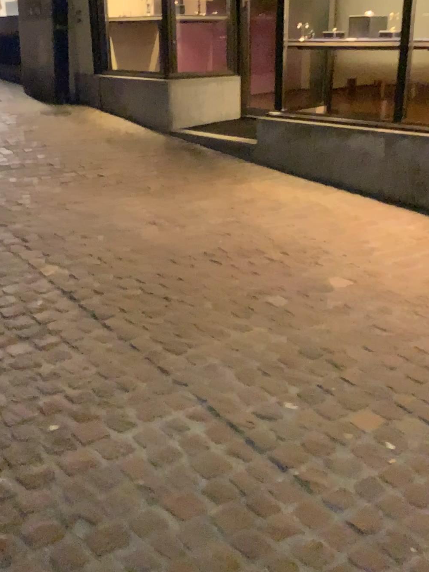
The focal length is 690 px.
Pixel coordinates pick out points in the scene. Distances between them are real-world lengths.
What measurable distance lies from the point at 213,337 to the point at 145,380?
0.40m

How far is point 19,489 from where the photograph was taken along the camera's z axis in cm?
187

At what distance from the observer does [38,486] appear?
1.89 m

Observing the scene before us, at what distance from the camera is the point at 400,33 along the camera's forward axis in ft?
14.4

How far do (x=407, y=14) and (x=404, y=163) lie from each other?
0.90 metres

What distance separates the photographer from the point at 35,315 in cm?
285

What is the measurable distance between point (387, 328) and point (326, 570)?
1382 millimetres

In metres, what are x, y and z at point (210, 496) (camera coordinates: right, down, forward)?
(-0.01, 0.59, 1.91)

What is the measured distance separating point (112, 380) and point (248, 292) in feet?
3.06

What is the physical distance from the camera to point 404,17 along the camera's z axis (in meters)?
4.33

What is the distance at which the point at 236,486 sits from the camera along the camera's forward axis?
1.95m

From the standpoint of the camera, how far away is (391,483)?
1.99 meters

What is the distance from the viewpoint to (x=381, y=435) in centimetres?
220

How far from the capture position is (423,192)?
4381mm

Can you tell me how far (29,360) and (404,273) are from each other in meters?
1.90

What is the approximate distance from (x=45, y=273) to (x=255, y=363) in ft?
4.01

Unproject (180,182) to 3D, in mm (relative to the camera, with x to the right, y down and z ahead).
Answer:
(-229, -701, 4739)

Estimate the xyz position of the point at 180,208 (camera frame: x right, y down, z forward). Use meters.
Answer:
(-0.20, -0.47, 4.24)
